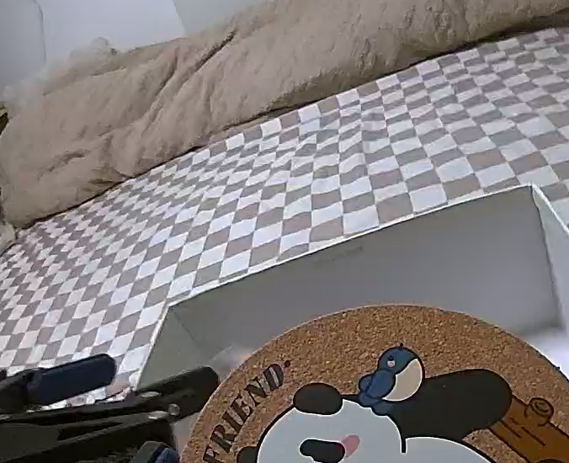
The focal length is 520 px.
### What is the distance between the camera and the spot at (326,1)?
1: 63.8 cm 2: 101.4 cm 3: 161.0 cm
2

### camera to the spot at (135,444) distance pls
1: 16.5 cm 2: 28.9 cm 3: 50.8 cm
1

### Depth of the spot at (209,273) from the viewer?
1: 101.8 cm 2: 62.5 cm
2

### Please report the distance between the lens and the spot at (458,55).
1: 41.9 cm 2: 89.4 cm 3: 406.1 cm 4: 190.5 cm
2

### Can you measure the spot at (348,370) to the spot at (209,273)?
1: 52.8 cm 2: 88.0 cm
1

